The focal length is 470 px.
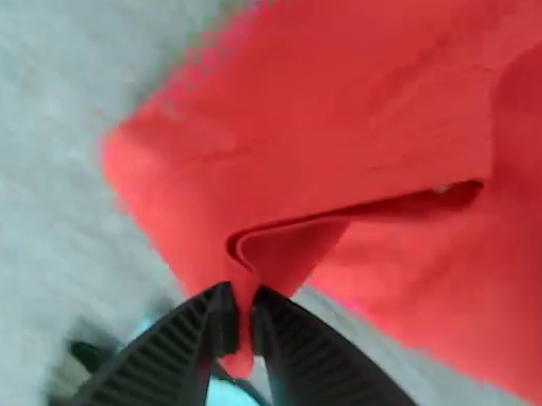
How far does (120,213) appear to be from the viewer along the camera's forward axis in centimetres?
27.3

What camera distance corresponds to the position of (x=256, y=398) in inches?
10.50

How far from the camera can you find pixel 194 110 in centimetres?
23.7

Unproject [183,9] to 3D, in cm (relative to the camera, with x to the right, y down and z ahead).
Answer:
(-4.6, -10.2, 25.0)

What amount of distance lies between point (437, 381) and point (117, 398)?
0.671ft

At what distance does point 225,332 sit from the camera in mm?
121

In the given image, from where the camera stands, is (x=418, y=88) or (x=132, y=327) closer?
(x=418, y=88)

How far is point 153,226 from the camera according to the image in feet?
0.814

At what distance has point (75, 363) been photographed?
0.864 feet

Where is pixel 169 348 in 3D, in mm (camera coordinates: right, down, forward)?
(-22, 32, 101)

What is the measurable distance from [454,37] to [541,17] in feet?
0.110

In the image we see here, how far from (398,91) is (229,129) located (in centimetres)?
8.1

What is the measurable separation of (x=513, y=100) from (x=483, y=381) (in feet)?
0.455

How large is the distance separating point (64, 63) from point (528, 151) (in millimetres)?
245

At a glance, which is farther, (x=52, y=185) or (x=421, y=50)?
(x=52, y=185)

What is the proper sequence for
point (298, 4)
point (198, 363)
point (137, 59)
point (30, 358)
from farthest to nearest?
point (30, 358) > point (137, 59) > point (298, 4) > point (198, 363)

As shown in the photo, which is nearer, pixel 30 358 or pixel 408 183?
pixel 408 183

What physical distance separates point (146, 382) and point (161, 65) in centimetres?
20.3

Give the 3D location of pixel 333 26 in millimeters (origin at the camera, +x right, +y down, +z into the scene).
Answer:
(28, -80, 214)

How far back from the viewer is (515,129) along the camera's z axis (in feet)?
0.655

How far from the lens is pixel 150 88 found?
0.851 ft

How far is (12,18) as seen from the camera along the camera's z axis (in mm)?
276

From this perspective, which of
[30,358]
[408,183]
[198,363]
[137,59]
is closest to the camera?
[198,363]
